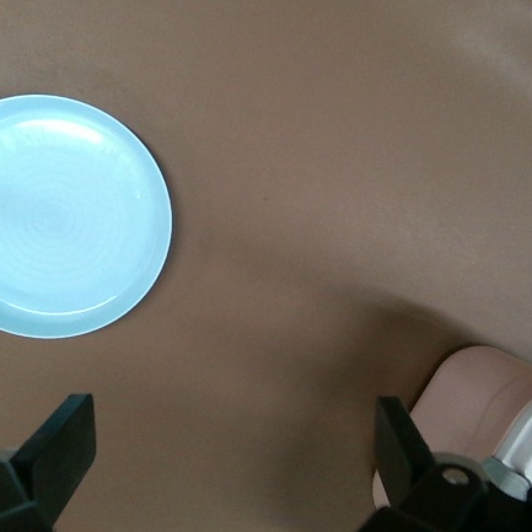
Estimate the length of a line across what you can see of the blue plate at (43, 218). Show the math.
Real size ≈ 18.5 cm
Edges: (42, 96), (42, 337)
Size in pixels = 337 − 96 = 241 px
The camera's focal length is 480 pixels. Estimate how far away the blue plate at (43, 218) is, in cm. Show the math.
Distance from the camera = focal length × real size ÷ size in pixels = 480 × 18.5 ÷ 241 = 36.8 cm
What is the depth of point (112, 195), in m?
0.374
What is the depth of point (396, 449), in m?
0.125
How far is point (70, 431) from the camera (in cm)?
13.2
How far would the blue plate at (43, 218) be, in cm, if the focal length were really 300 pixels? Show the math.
Distance from the camera = focal length × real size ÷ size in pixels = 300 × 18.5 ÷ 241 = 23.0 cm
